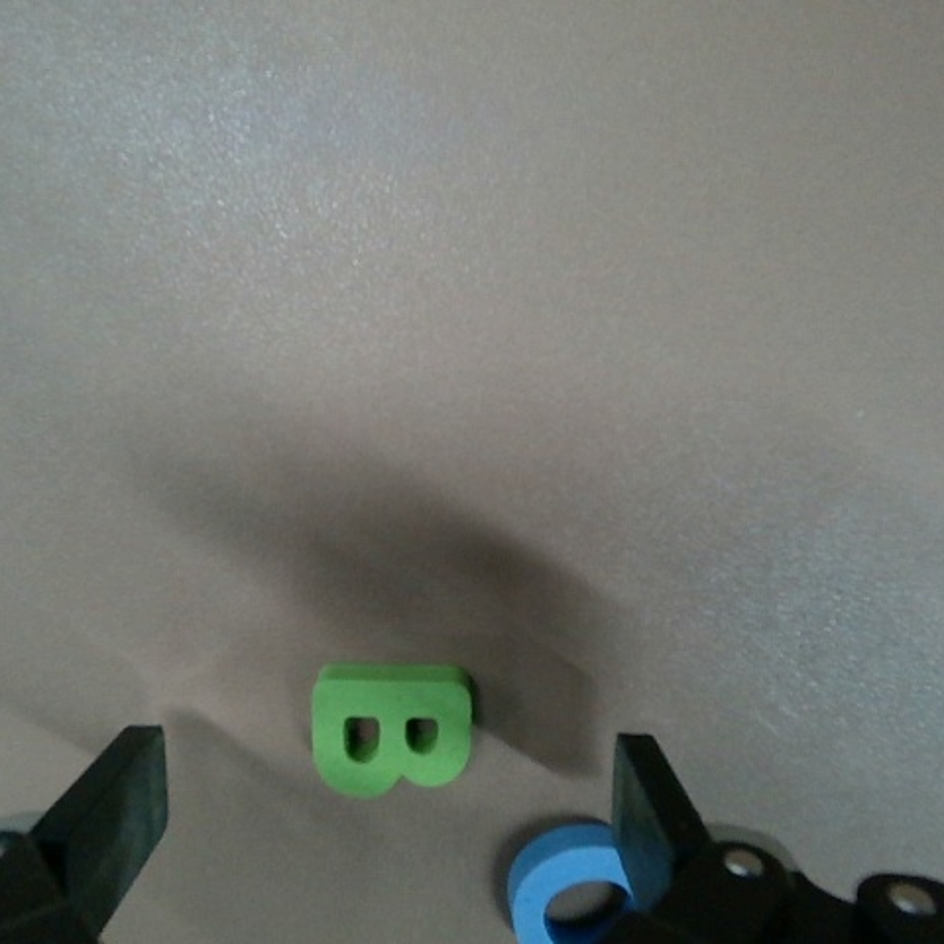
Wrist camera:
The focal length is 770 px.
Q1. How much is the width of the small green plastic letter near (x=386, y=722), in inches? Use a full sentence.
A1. The span of the small green plastic letter near (x=386, y=722) from edge to edge is 1.2 in.

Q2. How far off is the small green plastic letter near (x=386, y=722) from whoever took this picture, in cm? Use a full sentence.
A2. The range from the camera to the small green plastic letter near (x=386, y=722) is 14.7 cm.

